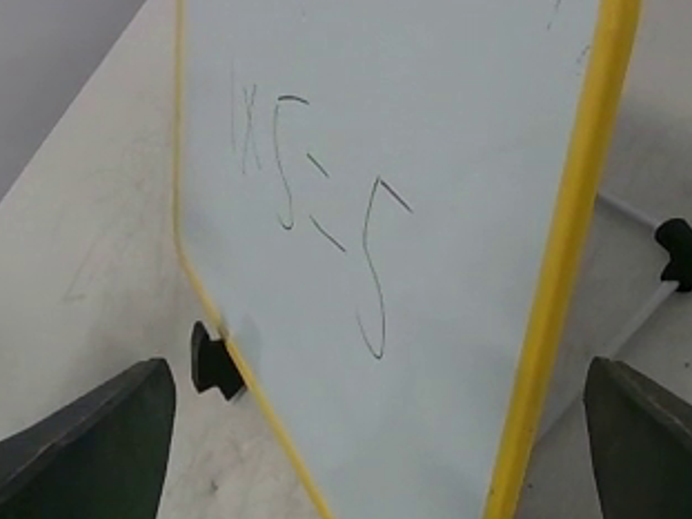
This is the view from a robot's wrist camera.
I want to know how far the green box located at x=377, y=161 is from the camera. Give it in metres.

Not visible.

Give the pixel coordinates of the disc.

Disc not found.

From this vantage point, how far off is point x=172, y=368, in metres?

0.459 m.

